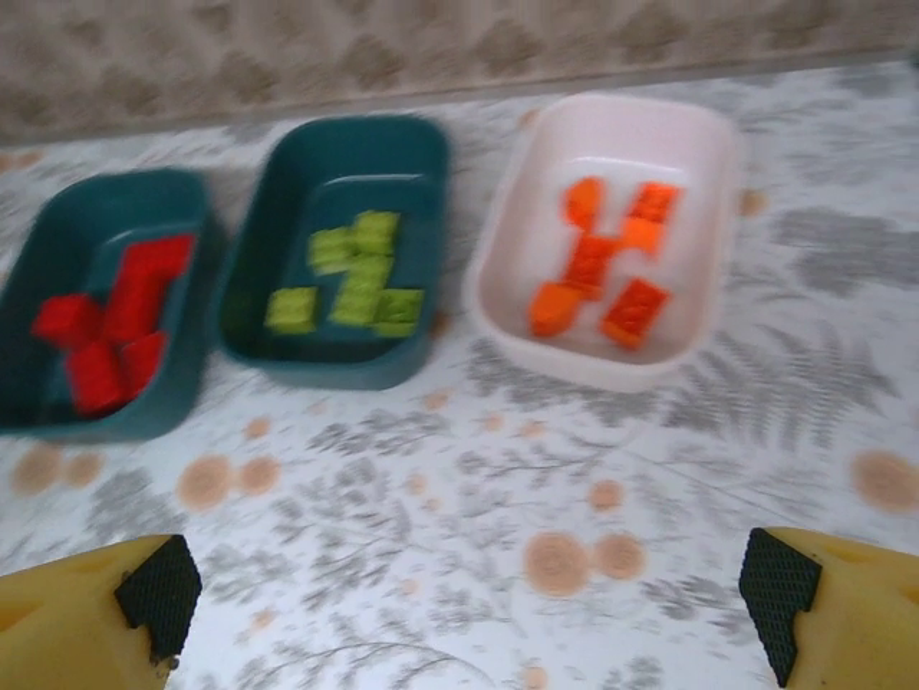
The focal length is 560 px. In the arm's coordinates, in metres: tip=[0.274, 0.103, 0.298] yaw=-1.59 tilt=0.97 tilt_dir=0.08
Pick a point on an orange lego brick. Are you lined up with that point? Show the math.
Orange lego brick: at (626, 324)
Going straight down, the gripper lands at: (538, 636)
Offset right in the image ≈ 0.080 m
Offset up in the image ≈ 0.197 m
Image right, in the arm's axes = (cos(yaw), sin(yaw)) = (cos(-1.59), sin(-1.59)) = (-0.019, -1.000)
Image up, in the arm's axes = (-sin(yaw), cos(yaw)) = (1.000, -0.019)
Move = offset right × image right + offset up × image up = 0.080 × (-0.019, -1.000) + 0.197 × (1.000, -0.019) = (0.195, -0.084) m
Target = tip + move = (0.274, 0.103) + (0.195, -0.084) = (0.469, 0.019) m
Length of the move = √(0.195² + (-0.084)²) = 0.212 m
Lined up (within 0.02 m)? 0.212 ≥ 0.02, so no
